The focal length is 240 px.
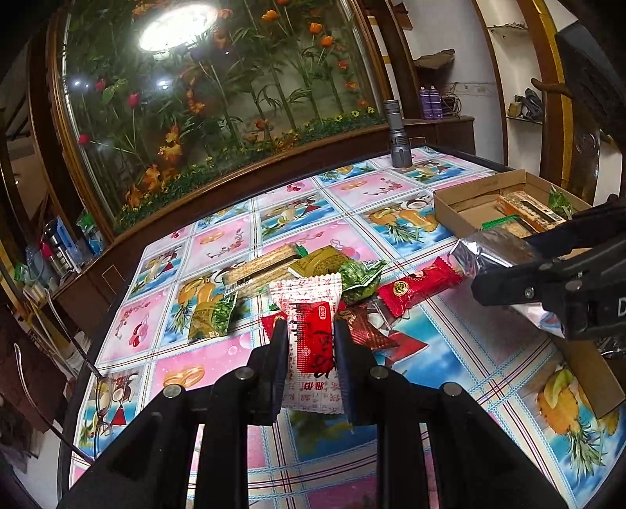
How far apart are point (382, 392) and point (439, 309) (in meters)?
0.136

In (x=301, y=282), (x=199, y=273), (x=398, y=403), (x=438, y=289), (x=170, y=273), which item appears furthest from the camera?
(x=170, y=273)

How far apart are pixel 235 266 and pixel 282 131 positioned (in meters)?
1.098

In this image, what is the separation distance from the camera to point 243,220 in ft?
1.495

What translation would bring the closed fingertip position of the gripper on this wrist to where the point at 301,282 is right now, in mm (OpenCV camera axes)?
(-5, -24, 1)

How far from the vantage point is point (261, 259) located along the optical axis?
28.4 cm

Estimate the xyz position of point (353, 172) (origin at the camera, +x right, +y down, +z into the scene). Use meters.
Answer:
(0.093, -0.203, 0.508)

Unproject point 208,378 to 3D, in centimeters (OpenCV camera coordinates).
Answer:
(-9.3, 10.3, 18.4)

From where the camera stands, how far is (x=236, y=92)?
38.31 inches

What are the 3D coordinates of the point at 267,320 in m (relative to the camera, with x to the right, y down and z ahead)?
(-0.039, 0.050, 0.204)

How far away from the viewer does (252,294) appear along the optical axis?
259 millimetres

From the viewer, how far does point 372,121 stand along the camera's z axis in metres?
1.213

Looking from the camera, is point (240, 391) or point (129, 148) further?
point (129, 148)

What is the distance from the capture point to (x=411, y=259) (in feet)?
0.770

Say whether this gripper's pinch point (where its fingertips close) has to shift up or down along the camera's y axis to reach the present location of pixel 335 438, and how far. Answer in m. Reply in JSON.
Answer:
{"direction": "down", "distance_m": 0.075}

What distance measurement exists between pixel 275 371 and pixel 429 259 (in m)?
0.202

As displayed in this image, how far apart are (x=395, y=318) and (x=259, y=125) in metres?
1.262

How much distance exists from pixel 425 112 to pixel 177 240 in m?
1.502

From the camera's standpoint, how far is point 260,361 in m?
0.087

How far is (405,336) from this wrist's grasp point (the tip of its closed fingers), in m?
0.084

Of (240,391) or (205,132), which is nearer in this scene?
(240,391)

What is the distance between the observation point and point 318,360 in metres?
0.102

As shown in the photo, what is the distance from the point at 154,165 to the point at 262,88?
69.5cm

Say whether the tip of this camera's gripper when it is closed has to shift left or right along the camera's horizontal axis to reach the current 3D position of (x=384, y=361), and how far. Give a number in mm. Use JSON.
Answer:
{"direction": "right", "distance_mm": 53}

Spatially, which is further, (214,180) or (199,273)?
(214,180)

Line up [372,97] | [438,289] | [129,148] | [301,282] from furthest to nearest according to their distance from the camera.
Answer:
[372,97] > [129,148] > [438,289] > [301,282]

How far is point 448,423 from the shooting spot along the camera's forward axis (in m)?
0.051
